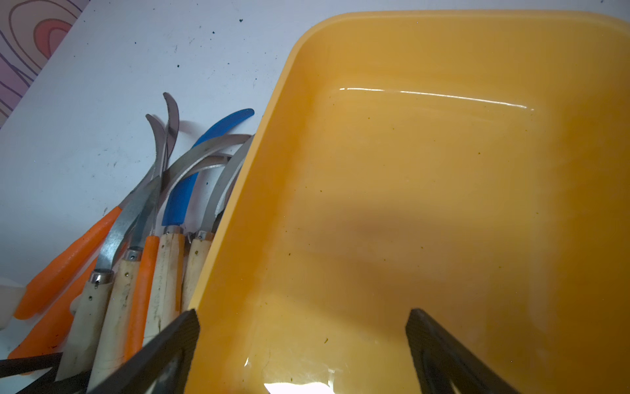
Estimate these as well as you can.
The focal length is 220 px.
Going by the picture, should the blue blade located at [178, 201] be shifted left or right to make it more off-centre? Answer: left
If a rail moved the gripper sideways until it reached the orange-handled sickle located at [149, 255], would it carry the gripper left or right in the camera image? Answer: left
